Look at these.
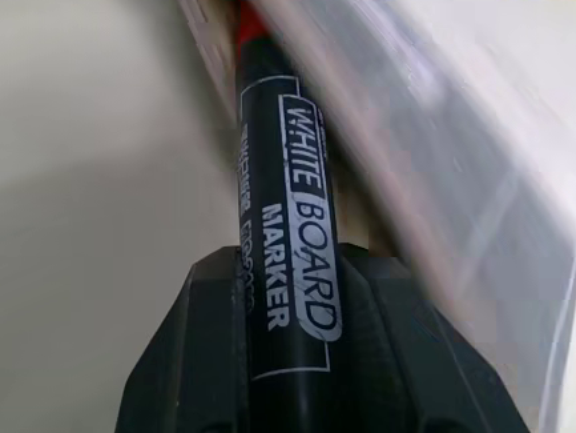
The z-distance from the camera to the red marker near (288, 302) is eight centimetres.
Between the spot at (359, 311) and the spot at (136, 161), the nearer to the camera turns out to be the spot at (359, 311).
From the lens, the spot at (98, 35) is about fifteen centimetres away.
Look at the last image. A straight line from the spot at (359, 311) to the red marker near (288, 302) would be one centimetre long.
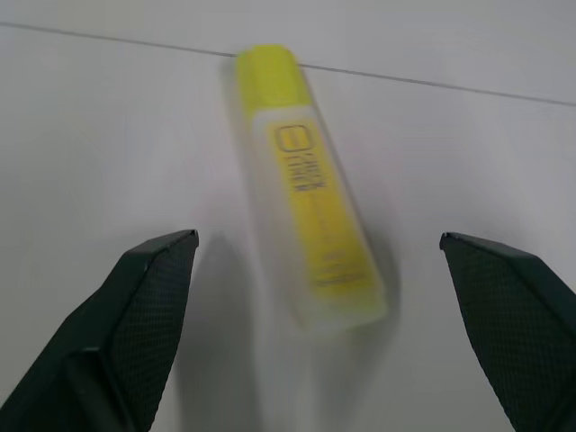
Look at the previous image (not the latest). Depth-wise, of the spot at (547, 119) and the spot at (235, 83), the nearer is the spot at (235, 83).
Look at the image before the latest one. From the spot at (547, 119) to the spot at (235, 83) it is twenty-four centimetres.
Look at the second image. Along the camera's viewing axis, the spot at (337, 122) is fifteen centimetres out.
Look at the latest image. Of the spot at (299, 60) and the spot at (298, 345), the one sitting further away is the spot at (299, 60).
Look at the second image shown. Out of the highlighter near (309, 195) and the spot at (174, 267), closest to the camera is the spot at (174, 267).
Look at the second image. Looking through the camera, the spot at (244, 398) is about ten centimetres away.
